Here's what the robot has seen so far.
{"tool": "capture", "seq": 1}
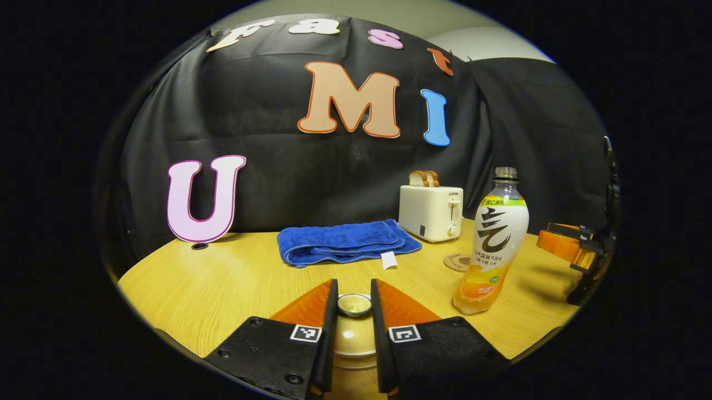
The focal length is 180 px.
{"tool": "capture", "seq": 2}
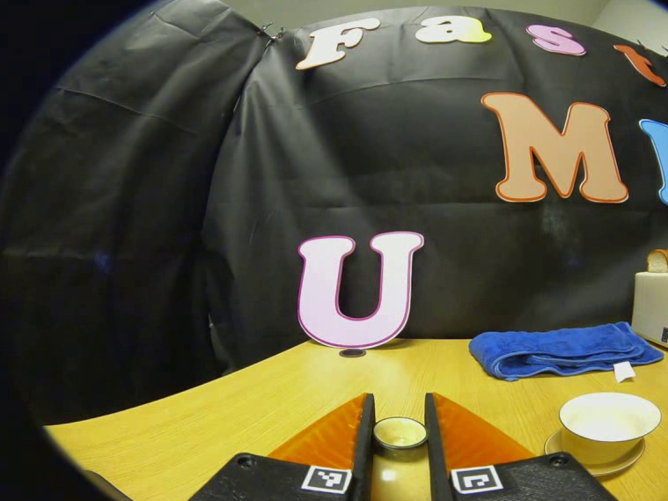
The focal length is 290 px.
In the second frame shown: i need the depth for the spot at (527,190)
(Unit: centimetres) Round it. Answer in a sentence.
In camera coordinates, the spot at (527,190) has a depth of 48 cm.
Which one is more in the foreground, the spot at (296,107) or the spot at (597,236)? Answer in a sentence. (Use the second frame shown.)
Of the spot at (296,107) and the spot at (597,236), nearest the camera position is the spot at (597,236).
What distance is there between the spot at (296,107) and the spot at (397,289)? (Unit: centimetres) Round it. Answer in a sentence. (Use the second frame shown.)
The spot at (296,107) and the spot at (397,289) are 70 cm apart.
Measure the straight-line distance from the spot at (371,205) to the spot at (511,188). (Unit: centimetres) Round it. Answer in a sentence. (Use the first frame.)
The Euclidean distance from the spot at (371,205) to the spot at (511,188) measures 47 cm.
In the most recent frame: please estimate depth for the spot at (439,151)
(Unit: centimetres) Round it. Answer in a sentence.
The spot at (439,151) lies at roughly 58 cm from the camera.
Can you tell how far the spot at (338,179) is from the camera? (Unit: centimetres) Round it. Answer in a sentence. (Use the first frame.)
The spot at (338,179) lies at roughly 55 cm from the camera.
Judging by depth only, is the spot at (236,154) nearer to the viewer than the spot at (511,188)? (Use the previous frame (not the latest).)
No.
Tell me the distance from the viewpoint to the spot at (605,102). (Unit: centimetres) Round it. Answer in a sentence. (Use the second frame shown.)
Measured from the camera, the spot at (605,102) is 38 cm away.
